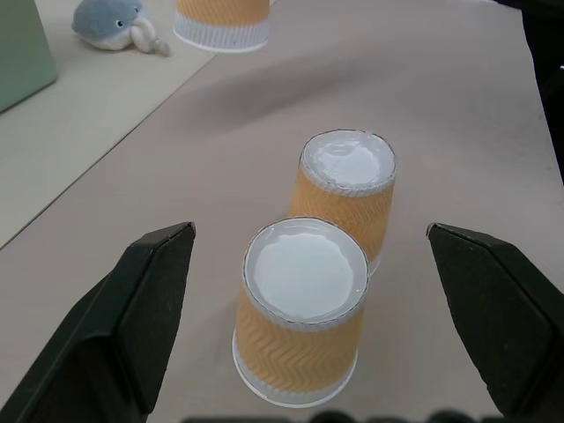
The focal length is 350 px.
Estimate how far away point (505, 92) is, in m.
0.41
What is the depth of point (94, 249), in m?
0.24
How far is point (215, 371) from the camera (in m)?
0.19
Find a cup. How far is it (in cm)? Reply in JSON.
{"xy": [300, 308], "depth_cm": 13.0}
